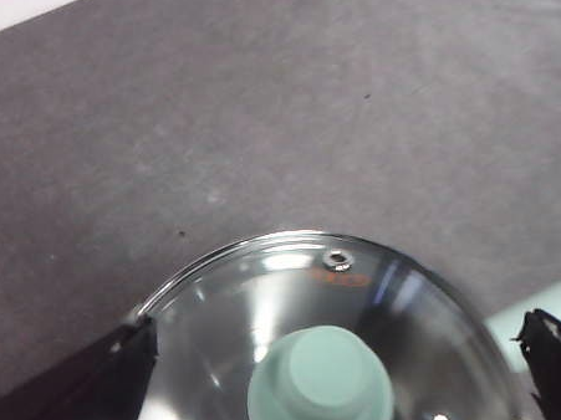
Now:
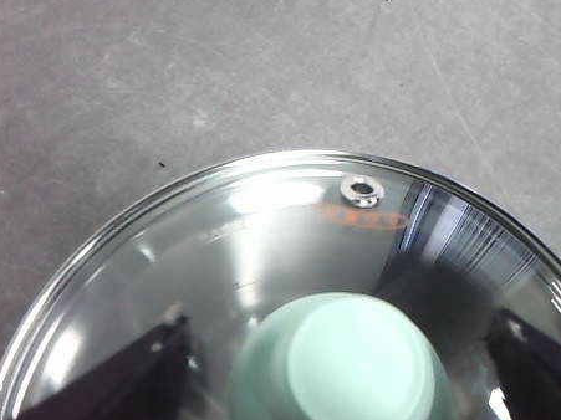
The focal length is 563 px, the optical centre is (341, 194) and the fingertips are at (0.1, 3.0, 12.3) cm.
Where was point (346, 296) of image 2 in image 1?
[324, 326]
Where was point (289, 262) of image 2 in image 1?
[287, 310]
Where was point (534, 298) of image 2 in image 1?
[455, 335]
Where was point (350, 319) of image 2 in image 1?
[326, 338]
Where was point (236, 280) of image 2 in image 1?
[251, 324]
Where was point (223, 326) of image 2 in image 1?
[243, 355]
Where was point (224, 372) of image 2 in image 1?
[245, 382]
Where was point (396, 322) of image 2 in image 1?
[353, 339]
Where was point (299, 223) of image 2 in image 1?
[294, 282]
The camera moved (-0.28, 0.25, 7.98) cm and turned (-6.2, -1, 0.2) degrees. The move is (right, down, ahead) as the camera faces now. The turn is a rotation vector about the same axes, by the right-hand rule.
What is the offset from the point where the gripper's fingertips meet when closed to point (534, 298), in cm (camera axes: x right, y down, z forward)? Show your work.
Match in image 1: (455, 335)
Lens distortion: small
Without the rotation = (455, 335) rotated by (6.2, 1, -0.2) degrees = (463, 272)
Disparity in x = 463 - 534 = -71 px
Pixels from centre = 463 - 341 = 122 px
Depth = (focal length * move right - pixels from centre * move ahead) / disparity = (563 * (-0.28) - 122 * 7.98) / (-71) = (-157.64 - 973.56) / (-71) = -1131.2 / (-71) = 15.9 cm
Right of the camera = (x - centre x) * depth / focal length = (534 - 341) * 15.9 / 563 = 5.5 cm
Down from the camera = (y - centre y) * depth / focal length = (298 - 194) * 15.9 / 563 = 2.9 cm
Offset = (right, down, depth) - fingertips = (5.5, 2.9, 15.9) - (0.1, 3.0, 12.3) = (5.4, -0.1, 3.6) cm
Between the fingers? no
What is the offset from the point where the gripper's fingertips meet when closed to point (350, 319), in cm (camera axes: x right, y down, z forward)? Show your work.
Match in image 1: (326, 338)
Lens distortion: small
Without the rotation = (326, 338) rotated by (6.2, 1, -0.2) degrees = (336, 275)
Disparity in y = 275 - 319 = -44 px
Pixels from centre = 275 - 194 = 81 px
Depth = (focal length * move down - pixels from centre * move ahead) / disparity = (563 * 0.25 - 81 * 7.98) / (-44) = (140.75 - 646.38) / (-44) = -505.63 / (-44) = 11.5 cm
Right of the camera = (x - centre x) * depth / focal length = (350 - 341) * 11.5 / 563 = 0.2 cm
Down from the camera = (y - centre y) * depth / focal length = (319 - 194) * 11.5 / 563 = 2.6 cm
Offset = (right, down, depth) - fingertips = (0.2, 2.6, 11.5) - (0.1, 3.0, 12.3) = (0.1, -0.4, -0.8) cm
Between the fingers? yes
